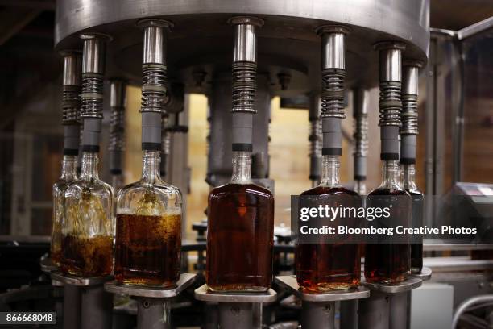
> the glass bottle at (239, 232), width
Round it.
Approximately 0.1 m.
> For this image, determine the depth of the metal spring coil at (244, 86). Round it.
Roughly 1.3 m.
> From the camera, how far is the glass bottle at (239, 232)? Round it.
The camera is 1.3 m from the glass bottle at (239, 232).
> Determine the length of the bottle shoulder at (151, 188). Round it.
I'd say 0.1 m.
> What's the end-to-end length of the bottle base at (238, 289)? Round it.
That's around 0.1 m.
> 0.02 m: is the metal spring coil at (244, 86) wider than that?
yep
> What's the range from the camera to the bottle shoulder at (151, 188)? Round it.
The depth is 1.3 m.
